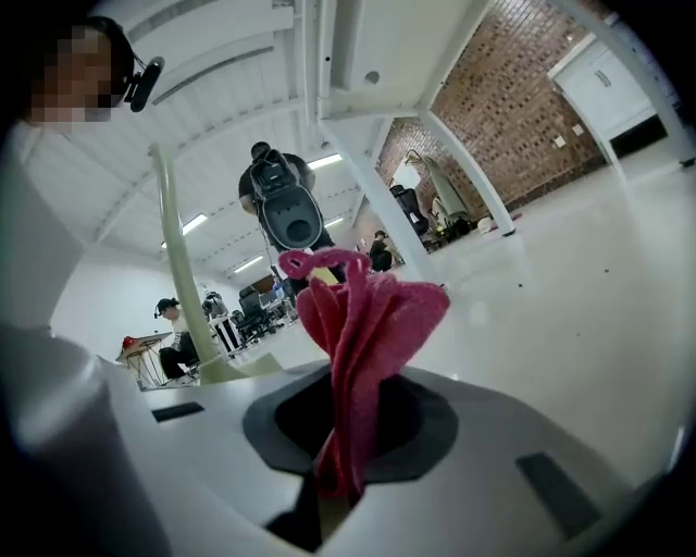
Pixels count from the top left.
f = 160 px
From this vantage point, how far off is point x=347, y=174?
Looks like 4.2 metres.
From this vantage point, how far off is point x=444, y=335?
Looks like 0.2 metres.
From this vantage point, how far off is point x=221, y=260?
Looks like 4.8 metres.
From this vantage point, how far off is point x=214, y=192?
Looks like 2.5 metres.
From this vantage point, how far off is point x=415, y=229?
Looks like 2.2 metres.
From this vantage point, how far off is point x=327, y=193?
Looks like 4.7 metres.
What's the straight distance from point x=415, y=229 over to point x=347, y=174?
3.1 metres
